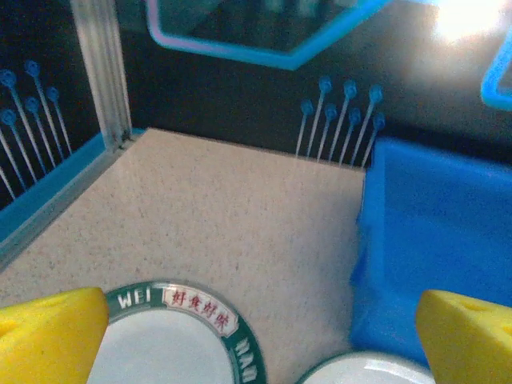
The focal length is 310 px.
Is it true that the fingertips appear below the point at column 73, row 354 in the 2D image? No.
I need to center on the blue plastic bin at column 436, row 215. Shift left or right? From what I can see, right.
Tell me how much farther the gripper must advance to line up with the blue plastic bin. 0.293 m from the fingertips.
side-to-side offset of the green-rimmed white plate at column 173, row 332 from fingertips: From here, 0.077 m left.
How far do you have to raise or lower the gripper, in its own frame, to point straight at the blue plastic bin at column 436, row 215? Move the gripper 0.145 m down.
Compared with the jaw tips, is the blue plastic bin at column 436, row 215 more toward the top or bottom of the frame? The blue plastic bin at column 436, row 215 is closer to the top edge than the jaw tips.
